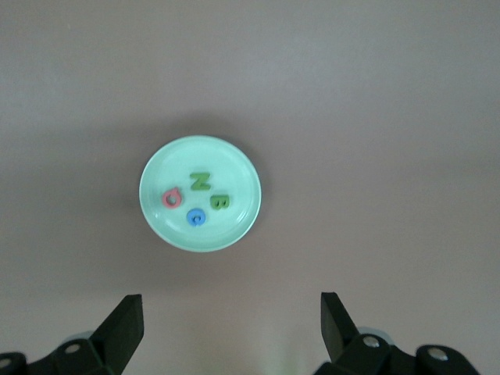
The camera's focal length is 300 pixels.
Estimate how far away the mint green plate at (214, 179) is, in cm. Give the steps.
True size ≈ 19.8 cm
Opposite edges: (139, 194), (261, 194)
Size in the image = 261 − 139 = 122 px
Distance from the camera = focal length × true size ÷ size in the image = 300 × 19.8 ÷ 122 = 48.7 cm
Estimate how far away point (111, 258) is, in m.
0.547
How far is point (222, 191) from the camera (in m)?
0.516
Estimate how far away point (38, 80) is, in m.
0.456
